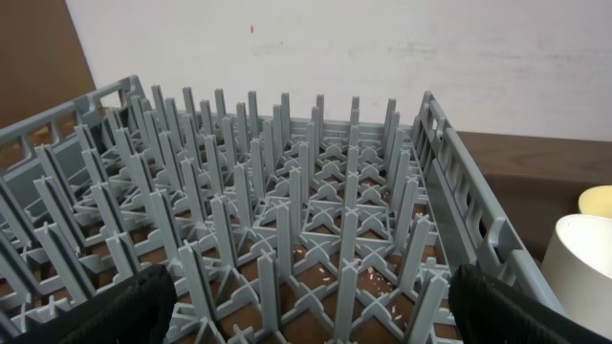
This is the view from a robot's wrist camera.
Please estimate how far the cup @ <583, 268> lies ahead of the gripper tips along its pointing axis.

0.084m ahead.

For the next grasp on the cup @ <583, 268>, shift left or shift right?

Right, that's it.

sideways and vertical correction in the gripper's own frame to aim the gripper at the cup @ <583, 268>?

It's 0.182m right and 0.074m down.

